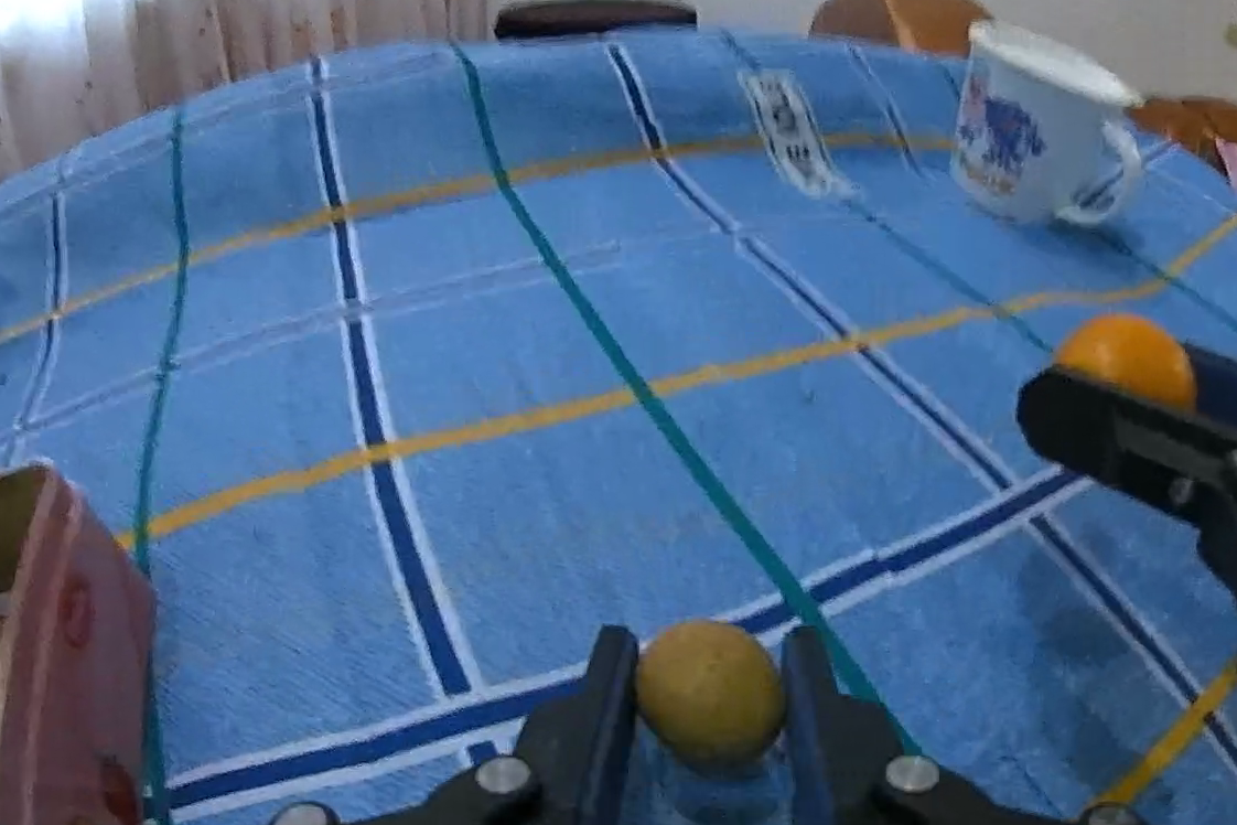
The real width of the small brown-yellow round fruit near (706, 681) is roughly 2.6 centimeters.
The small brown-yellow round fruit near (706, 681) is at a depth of 10.4 centimeters.
